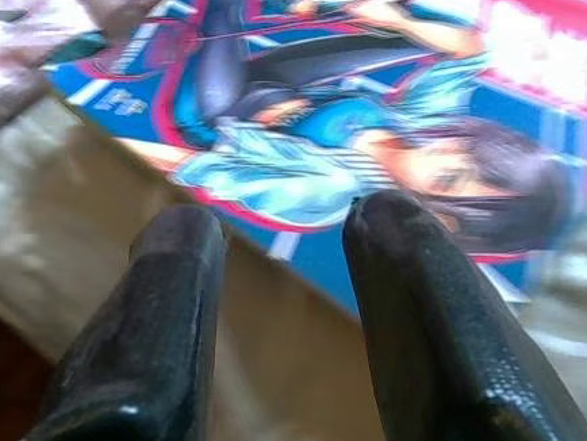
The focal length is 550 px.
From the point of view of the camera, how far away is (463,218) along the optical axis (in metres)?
0.152

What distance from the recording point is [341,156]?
6.94 inches

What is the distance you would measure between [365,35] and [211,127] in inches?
2.71

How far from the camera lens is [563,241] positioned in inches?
5.64

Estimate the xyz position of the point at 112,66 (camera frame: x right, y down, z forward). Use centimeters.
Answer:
(-7.9, -6.7, 23.3)

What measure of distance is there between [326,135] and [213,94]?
0.175 ft

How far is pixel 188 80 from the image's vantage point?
0.709ft

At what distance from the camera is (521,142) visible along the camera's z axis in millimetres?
162

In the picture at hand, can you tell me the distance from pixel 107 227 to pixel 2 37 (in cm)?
13.2

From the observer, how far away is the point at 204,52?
224 mm

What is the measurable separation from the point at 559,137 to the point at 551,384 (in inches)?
4.70

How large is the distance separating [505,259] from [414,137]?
51 millimetres

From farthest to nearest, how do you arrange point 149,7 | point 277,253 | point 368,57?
point 149,7, point 368,57, point 277,253

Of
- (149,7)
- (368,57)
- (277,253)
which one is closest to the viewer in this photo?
(277,253)

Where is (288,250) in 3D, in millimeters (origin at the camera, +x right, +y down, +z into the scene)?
(-2, 9, 160)

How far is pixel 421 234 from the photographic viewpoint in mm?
81

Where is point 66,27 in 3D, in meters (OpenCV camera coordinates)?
(-0.110, -0.093, 0.258)

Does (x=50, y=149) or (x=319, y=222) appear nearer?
(x=319, y=222)

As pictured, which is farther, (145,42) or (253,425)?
(145,42)

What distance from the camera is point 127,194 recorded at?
0.208 meters

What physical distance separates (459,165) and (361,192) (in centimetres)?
3.0

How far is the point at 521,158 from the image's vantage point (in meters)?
0.159

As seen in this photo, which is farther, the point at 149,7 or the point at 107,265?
the point at 149,7
